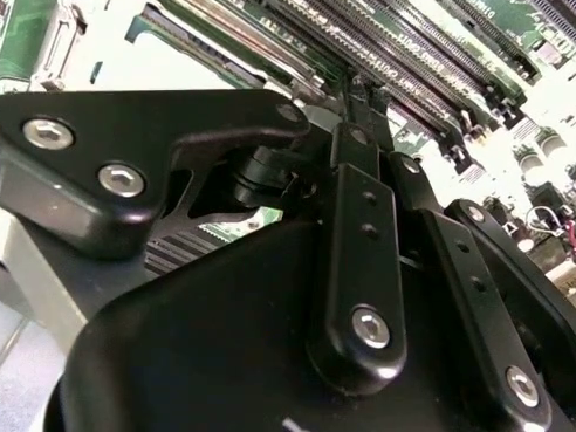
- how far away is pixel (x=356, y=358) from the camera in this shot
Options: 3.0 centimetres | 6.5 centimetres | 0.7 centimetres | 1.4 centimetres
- 6.5 centimetres
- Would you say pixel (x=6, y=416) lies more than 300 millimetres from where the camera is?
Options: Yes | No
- No
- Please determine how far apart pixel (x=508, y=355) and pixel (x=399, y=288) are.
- 2.2 centimetres.
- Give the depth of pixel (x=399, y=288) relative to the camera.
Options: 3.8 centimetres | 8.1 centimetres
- 8.1 centimetres
